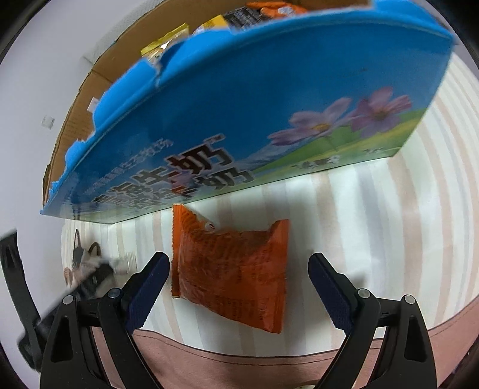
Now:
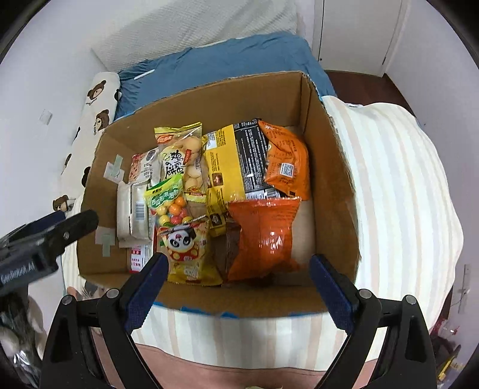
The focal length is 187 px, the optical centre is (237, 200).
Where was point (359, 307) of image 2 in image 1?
on the gripper
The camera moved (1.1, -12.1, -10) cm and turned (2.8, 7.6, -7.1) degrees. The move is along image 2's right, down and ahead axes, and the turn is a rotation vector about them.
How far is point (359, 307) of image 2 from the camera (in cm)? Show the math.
Same point in image 1: it moves with the camera, so can't triangulate
Depth ≈ 5.8 cm
